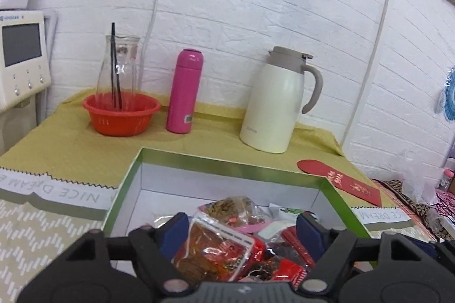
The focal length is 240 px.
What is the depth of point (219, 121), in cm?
63.2
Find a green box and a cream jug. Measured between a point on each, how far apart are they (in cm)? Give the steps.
Green box: at (127, 181), depth ~ 22.8 cm
Cream jug: at (277, 101), depth ~ 53.6 cm
Gap across the image ~ 25.4 cm
Depth gap = 53.6 - 22.8 = 30.8 cm
Total distance = sqrt(gap across the image**2 + depth gap**2) = sqrt(25.4**2 + 30.8**2) = 39.9 cm
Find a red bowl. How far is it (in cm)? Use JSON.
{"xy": [122, 114], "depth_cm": 39.6}
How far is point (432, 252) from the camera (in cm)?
16.0
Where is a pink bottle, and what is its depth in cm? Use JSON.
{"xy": [185, 91], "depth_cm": 50.6}
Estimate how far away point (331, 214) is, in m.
0.32
